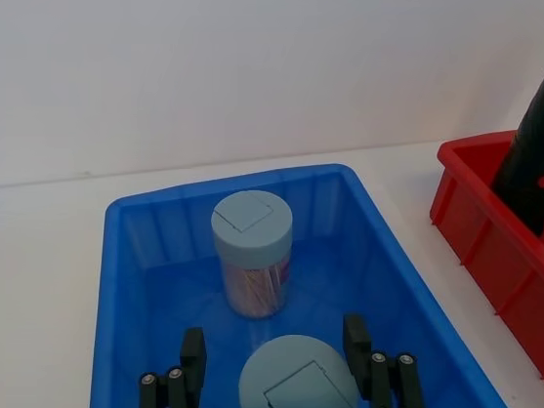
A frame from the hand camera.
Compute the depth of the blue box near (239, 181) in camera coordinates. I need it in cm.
26.6

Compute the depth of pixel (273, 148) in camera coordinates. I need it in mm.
401

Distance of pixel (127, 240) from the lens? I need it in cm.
24.8

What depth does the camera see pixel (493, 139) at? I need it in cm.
31.8

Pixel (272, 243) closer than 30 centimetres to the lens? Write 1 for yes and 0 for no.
1

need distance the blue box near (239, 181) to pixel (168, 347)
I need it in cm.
12.0

